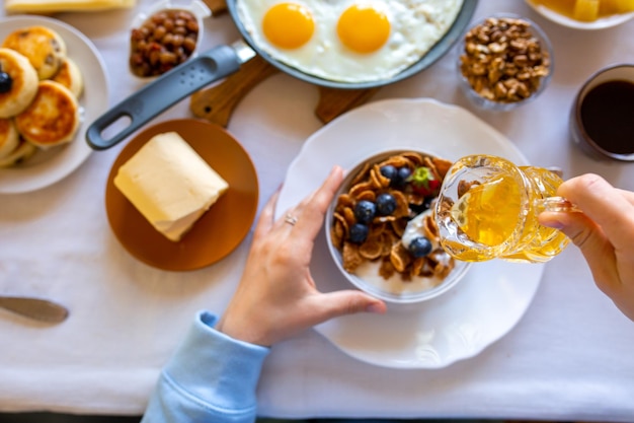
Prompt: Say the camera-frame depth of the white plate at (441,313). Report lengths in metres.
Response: 0.711 m

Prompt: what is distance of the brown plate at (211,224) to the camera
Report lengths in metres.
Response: 0.747 m

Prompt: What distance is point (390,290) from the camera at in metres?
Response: 0.702 m

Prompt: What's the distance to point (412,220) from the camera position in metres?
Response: 0.704 m

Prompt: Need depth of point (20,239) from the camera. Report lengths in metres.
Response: 0.772 m

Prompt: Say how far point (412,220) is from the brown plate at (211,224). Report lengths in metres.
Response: 0.199 m

